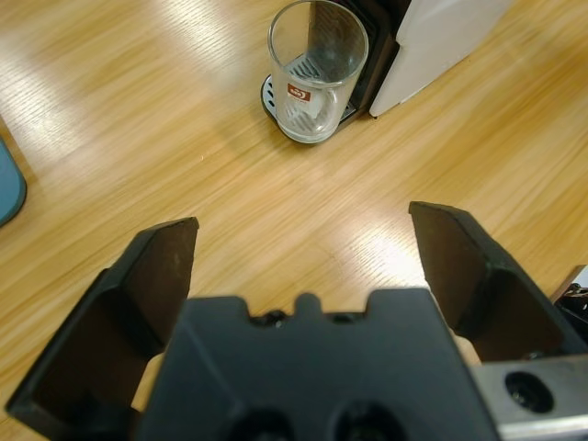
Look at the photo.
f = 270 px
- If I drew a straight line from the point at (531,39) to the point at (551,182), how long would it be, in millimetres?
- about 205 mm
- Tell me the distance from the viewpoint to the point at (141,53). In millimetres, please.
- about 296 mm
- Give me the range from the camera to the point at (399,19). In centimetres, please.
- about 18.3 cm
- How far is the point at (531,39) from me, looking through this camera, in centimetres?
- about 35.1 cm
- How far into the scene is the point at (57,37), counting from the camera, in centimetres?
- about 29.0 cm
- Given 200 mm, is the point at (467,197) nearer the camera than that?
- no
